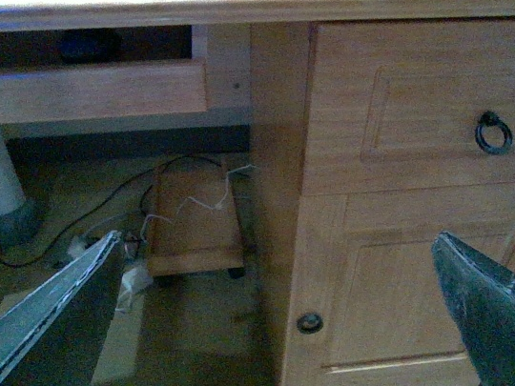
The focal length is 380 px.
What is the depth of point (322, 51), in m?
0.350
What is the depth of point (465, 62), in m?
0.362
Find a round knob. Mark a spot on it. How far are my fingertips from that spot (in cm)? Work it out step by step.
Where the fingertips would meet: pixel (274, 247), depth ≈ 10.0 cm
Round knob: pixel (488, 119), depth ≈ 38.9 cm
Ahead = object depth - fingertip depth = 38.9 - 10.0 = 28.9 cm
Right of the fingertips ≈ 24.4 cm
Down from the fingertips ≈ -6.6 cm
Straight-line distance = √(ahead² + right² + down²) = √(28.9² + 24.4² + (-6.6)²) = 38.4 cm
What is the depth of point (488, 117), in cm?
38.9
